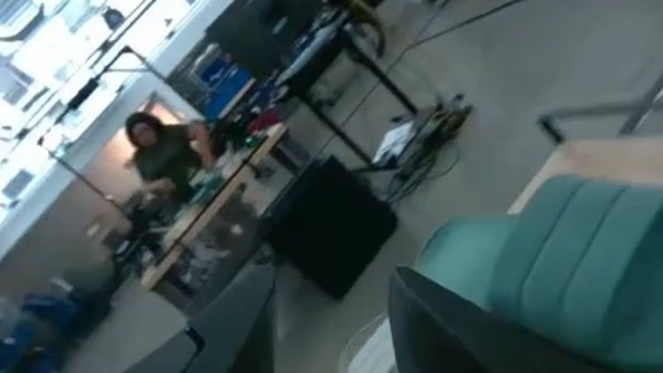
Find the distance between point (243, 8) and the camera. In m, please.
~2.979m
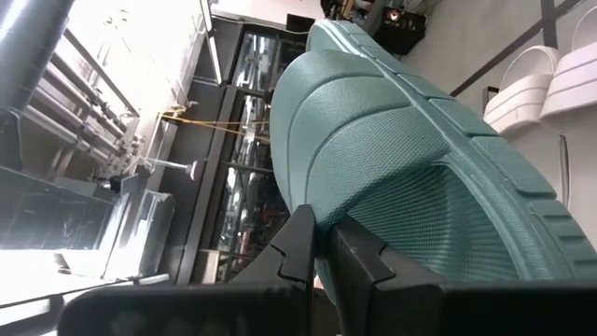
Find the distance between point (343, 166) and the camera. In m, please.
~0.099m
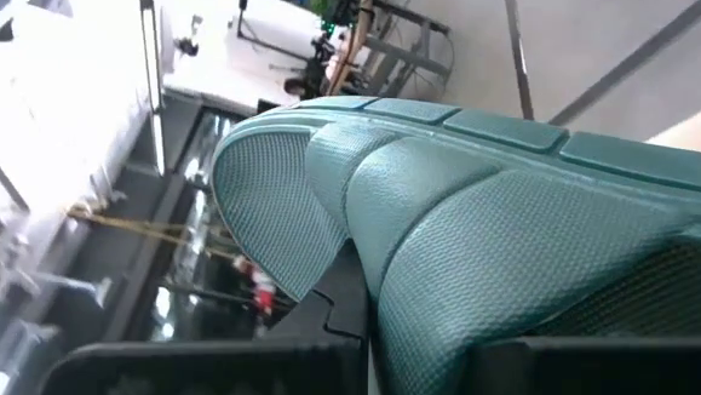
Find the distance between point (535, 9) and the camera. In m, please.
~2.353m
